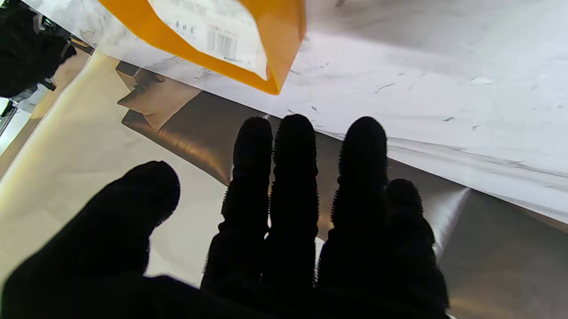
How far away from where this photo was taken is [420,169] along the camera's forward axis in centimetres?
42.4

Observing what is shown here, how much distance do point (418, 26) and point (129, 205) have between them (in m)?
0.187

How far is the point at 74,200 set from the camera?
0.605 meters

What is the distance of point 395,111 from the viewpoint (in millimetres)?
272

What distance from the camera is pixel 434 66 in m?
0.181

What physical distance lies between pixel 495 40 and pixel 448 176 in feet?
0.990

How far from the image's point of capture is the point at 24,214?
632mm

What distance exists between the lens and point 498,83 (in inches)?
6.62

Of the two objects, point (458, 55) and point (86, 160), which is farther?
point (86, 160)

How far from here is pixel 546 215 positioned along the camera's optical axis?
0.350 metres

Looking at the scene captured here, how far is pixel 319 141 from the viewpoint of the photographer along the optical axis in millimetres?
494

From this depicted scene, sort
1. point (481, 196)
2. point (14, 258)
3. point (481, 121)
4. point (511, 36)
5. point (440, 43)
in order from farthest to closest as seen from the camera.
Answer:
point (14, 258) > point (481, 196) > point (481, 121) > point (440, 43) > point (511, 36)

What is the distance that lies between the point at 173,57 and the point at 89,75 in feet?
1.610

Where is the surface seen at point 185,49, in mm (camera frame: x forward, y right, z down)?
(238, -95, -113)

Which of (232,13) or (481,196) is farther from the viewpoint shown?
(481,196)

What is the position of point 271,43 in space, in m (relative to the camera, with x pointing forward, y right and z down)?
(0.154, -0.006, -0.077)

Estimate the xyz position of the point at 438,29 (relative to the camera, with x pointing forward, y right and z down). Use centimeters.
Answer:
(15.1, 9.9, -8.4)

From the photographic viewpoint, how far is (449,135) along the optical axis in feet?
0.875

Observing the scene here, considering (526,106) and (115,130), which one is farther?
(115,130)

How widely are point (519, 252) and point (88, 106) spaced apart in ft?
3.381

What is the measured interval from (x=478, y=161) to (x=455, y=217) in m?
0.138

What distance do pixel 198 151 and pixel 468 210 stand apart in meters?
0.535

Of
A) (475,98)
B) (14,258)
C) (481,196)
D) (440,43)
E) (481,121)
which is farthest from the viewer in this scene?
(14,258)
